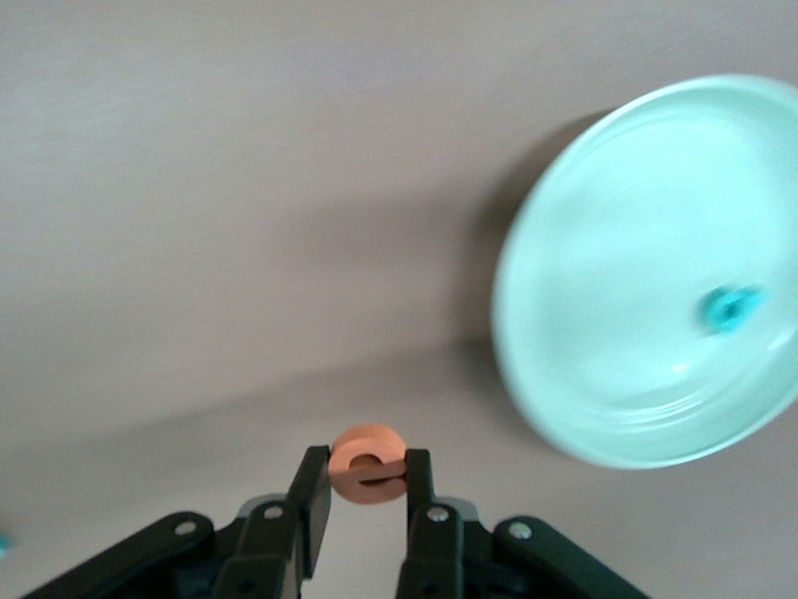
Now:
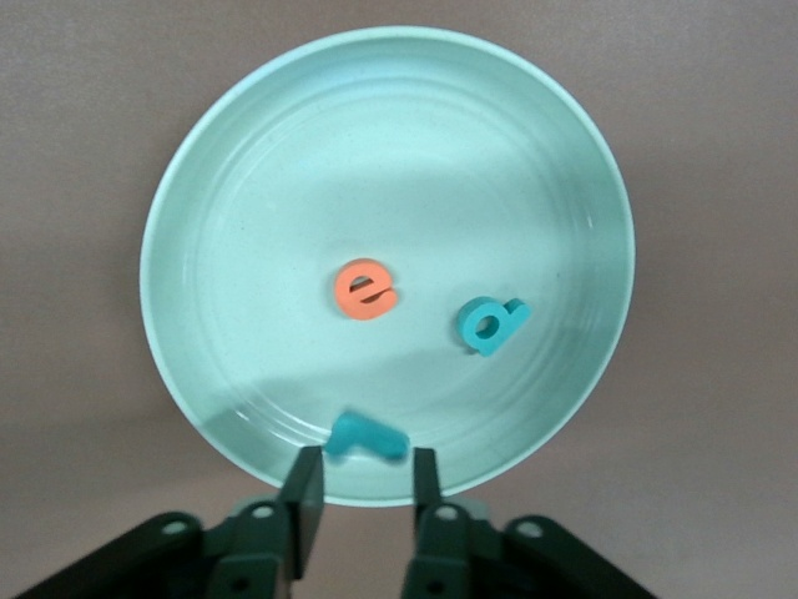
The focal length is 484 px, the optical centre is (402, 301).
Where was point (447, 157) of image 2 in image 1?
[703, 174]
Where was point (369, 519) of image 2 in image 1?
[618, 486]
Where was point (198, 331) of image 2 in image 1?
[517, 327]
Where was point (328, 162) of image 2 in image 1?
[615, 186]
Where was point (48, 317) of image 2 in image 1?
[397, 324]
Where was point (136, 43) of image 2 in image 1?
[484, 107]
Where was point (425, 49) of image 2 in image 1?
[711, 93]
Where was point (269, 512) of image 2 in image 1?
on the gripper
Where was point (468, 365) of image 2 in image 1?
[708, 344]
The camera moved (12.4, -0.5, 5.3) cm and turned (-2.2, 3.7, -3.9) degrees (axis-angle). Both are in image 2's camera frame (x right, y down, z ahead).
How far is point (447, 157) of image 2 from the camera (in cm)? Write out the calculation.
In image 1: (703, 174)
Lens distortion: small
Corrected for the turn = (703, 174) rotated by (2.2, -3.7, 3.9) degrees = (672, 178)
Parallax in x = 672 - 447 = 225 px
Pixels from centre = 672 - 402 = 270 px
Depth = (focal length * move right - pixels from centre * move ahead) / parallax = (484 * 12.4 - 270 * 5.3) / 225 = (6001.6 - 1431) / 225 = 4570.6 / 225 = 20.3 cm
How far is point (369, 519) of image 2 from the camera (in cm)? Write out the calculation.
In image 1: (618, 486)
Lens distortion: small
Corrected for the turn = (618, 486) rotated by (2.2, -3.7, 3.9) degrees = (567, 473)
Parallax in x = 567 - 369 = 198 px
Pixels from centre = 567 - 402 = 165 px
Depth = (focal length * move right - pixels from centre * move ahead) / parallax = (484 * 12.4 - 165 * 5.3) / 198 = (6001.6 - 874.5) / 198 = 5127.1 / 198 = 25.9 cm
